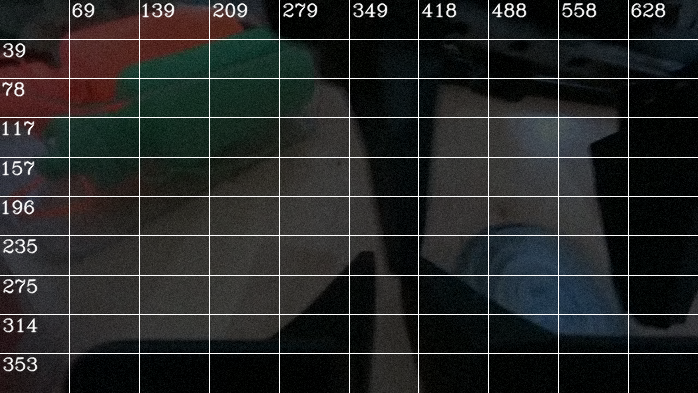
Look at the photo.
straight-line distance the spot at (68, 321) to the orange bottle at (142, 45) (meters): 0.20
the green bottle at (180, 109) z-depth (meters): 0.21
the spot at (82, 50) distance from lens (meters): 0.25
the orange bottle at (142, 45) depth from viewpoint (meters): 0.26
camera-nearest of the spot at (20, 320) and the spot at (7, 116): spot at (20, 320)
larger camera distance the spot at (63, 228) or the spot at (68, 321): spot at (63, 228)
